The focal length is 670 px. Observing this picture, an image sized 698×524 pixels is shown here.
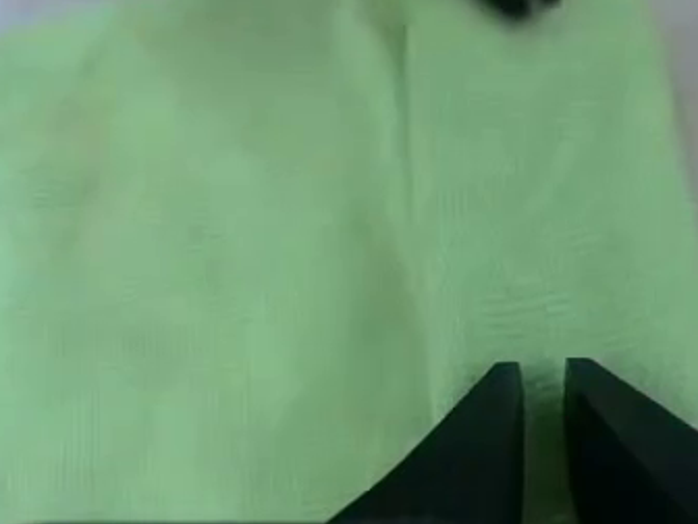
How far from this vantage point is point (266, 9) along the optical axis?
0.618 ft

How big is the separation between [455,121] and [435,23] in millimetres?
24

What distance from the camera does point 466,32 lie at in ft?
0.459

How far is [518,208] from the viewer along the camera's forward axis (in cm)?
12.4

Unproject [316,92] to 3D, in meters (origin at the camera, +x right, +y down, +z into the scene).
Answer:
(-0.007, -0.042, 0.173)

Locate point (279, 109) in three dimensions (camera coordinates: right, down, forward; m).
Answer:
(-0.017, -0.038, 0.176)

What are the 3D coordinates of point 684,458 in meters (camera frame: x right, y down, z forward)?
(0.035, 0.021, 0.065)

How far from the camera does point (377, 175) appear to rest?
6.28 inches

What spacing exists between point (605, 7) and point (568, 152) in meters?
0.033

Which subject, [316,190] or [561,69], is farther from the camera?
[316,190]

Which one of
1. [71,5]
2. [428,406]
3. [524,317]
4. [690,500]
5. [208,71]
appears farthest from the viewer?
[71,5]

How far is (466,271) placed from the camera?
125mm

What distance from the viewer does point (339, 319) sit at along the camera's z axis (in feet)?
0.503

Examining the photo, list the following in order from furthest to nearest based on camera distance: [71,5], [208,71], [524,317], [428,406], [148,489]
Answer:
[71,5], [208,71], [148,489], [428,406], [524,317]

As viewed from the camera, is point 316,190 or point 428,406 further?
point 316,190

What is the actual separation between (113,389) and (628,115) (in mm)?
131

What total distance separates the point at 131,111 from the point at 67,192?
1.07 inches

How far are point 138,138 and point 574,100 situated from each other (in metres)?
0.117

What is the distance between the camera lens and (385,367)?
5.75 inches

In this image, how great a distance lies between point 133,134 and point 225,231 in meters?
0.043

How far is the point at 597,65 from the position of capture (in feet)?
0.419

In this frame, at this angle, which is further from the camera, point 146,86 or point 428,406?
point 146,86

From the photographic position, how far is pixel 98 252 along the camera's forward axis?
18.3 centimetres
